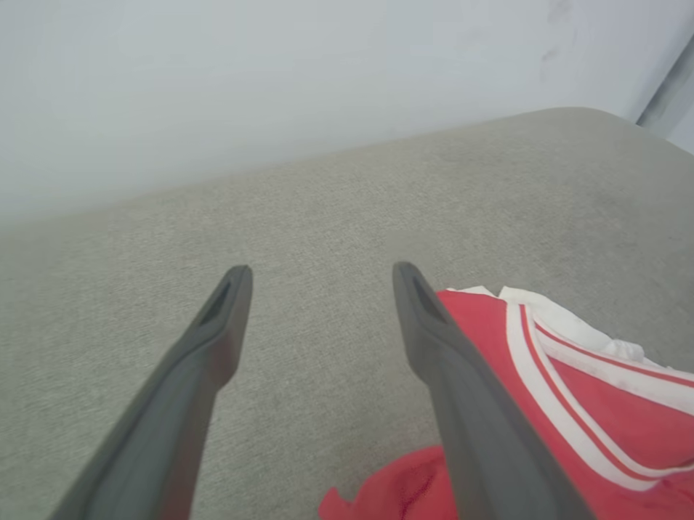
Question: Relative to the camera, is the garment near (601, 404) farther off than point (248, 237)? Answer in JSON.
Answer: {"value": false}

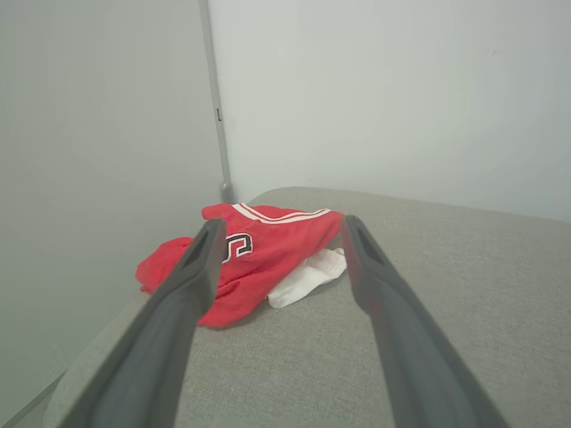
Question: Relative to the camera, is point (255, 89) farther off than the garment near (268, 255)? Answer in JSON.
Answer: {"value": true}

